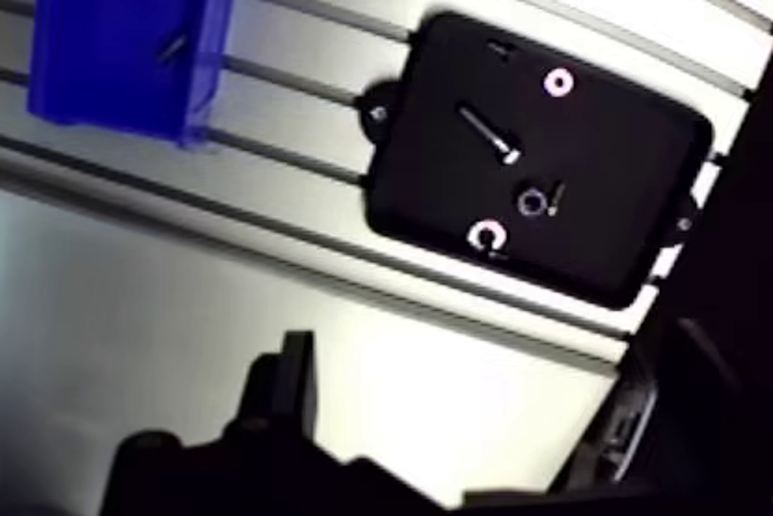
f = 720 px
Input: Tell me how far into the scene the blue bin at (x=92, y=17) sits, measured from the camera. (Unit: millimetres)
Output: 421 mm
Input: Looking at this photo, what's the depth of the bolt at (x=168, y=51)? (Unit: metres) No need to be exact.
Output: 0.43 m
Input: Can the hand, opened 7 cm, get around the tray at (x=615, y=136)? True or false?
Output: False
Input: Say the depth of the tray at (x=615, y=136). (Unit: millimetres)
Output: 441 mm
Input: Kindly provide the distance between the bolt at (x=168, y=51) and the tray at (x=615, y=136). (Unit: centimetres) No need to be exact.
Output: 29 cm
